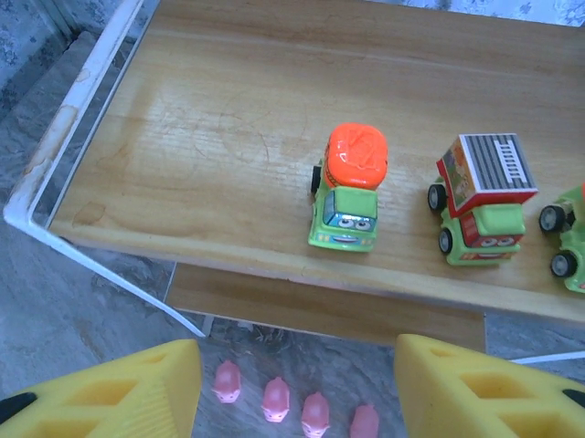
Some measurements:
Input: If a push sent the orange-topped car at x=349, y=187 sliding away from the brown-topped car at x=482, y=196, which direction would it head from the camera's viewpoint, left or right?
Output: Left.
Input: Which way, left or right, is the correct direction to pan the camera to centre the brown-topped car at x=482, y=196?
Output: Right.
